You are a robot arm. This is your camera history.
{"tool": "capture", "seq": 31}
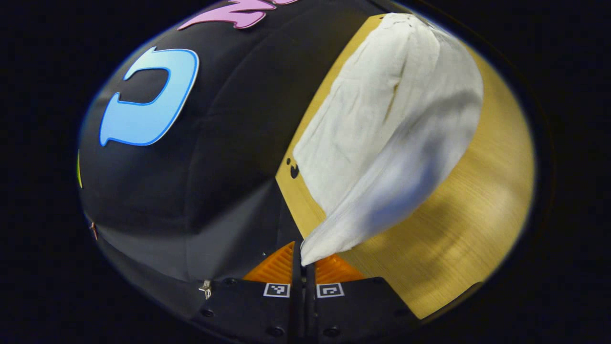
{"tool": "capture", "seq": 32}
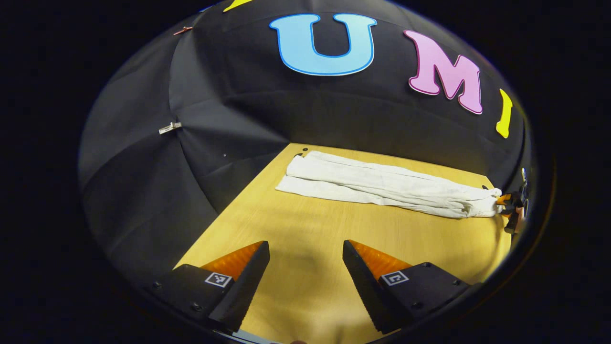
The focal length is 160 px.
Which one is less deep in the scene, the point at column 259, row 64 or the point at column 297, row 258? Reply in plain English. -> Pretty sure it's the point at column 297, row 258.
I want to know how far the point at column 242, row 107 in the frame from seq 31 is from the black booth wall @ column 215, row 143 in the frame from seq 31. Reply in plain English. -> About 0.121 m.
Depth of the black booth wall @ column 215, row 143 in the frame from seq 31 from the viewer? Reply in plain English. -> Approximately 0.328 m.
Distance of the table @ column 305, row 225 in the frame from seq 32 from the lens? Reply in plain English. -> I'd estimate 0.329 m.
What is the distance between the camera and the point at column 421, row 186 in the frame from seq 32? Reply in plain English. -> That's 0.388 m.
